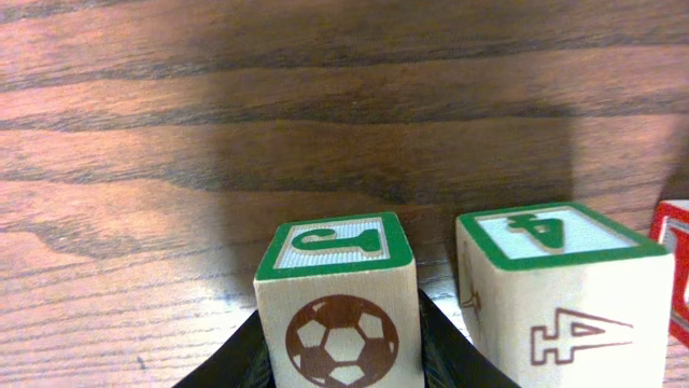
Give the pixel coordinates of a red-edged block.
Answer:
(680, 268)

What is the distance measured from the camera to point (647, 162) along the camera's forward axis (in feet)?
0.271

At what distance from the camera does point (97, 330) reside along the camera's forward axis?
105 mm

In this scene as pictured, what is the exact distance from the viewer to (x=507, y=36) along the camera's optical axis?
0.252 ft

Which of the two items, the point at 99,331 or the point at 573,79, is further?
the point at 99,331

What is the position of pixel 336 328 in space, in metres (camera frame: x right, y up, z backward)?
(-0.001, -0.026, -0.068)

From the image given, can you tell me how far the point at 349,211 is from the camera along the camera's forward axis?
90 mm

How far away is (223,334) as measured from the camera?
0.336 feet

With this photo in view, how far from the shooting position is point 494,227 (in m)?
0.078

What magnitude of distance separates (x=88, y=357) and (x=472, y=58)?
0.454 ft

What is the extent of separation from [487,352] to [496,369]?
1.2 centimetres

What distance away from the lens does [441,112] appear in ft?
0.269

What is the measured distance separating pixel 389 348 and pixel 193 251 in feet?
0.192

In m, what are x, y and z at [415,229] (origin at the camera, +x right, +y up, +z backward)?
(0.019, -0.009, -0.090)

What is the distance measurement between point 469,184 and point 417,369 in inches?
1.73

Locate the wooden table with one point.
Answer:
[215,108]

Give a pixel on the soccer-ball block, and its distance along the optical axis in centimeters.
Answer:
[336, 313], 6.7 centimeters

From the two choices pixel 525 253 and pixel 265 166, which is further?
pixel 265 166

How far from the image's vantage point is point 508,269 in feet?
0.201

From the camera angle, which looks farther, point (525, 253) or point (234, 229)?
point (234, 229)
